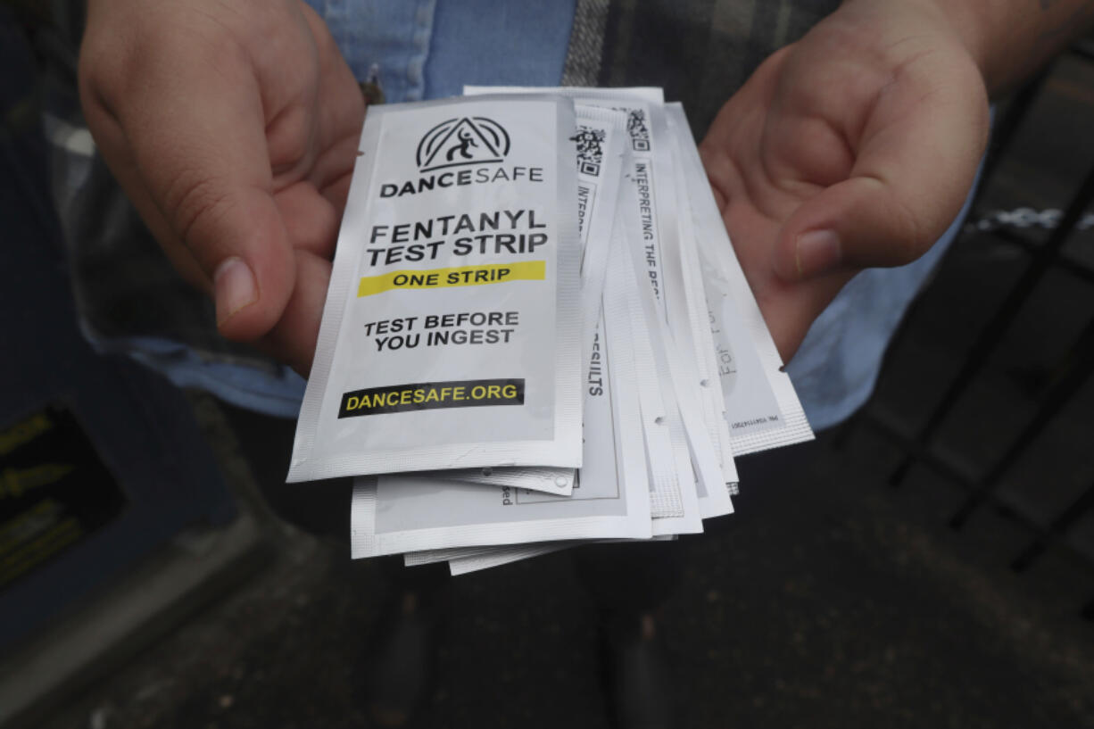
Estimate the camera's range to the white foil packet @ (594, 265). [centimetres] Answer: 17 cm
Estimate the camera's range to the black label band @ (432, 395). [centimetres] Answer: 15 cm
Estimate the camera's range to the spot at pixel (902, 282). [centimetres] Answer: 20 cm
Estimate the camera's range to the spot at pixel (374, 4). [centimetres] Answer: 19 cm
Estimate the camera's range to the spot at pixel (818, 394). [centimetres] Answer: 20 cm
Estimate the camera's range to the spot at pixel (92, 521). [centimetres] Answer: 26 cm
